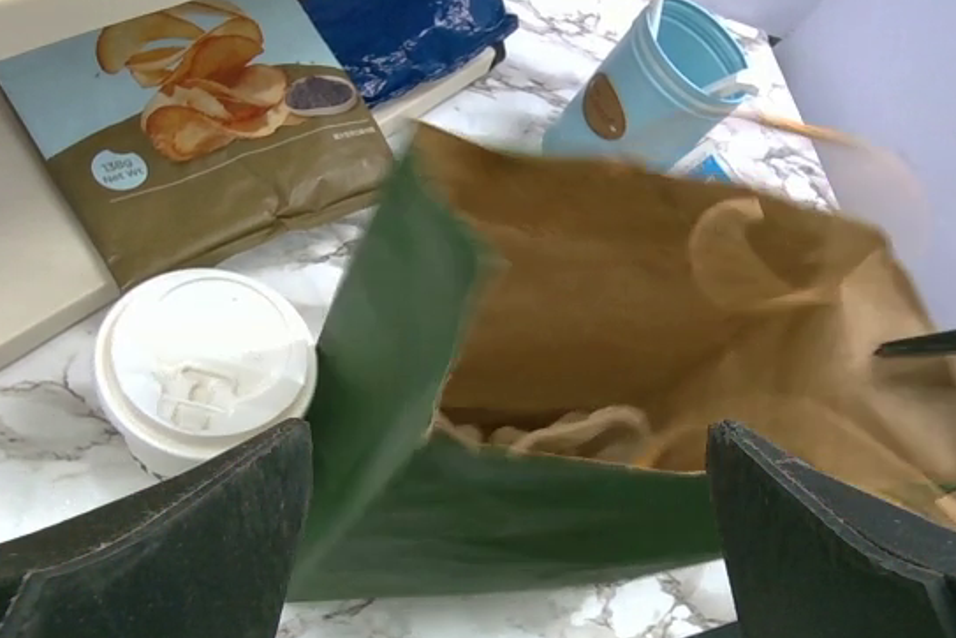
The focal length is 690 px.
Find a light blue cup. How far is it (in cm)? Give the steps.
Location: (645, 110)
Opposite edges: (602, 63), (700, 141)
Size in pixels = √((700 - 602)² + (141 - 63)²) = 125 px
Actual size ≈ 10.0 cm
Distance from the camera = focal length · actual size / size in pixels = 690 · 10.0 / 125 = 55.2 cm
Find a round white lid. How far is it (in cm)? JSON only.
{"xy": [206, 348], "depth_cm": 29.2}
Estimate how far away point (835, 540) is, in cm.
8.7
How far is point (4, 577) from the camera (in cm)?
6.9
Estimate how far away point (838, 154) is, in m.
0.905
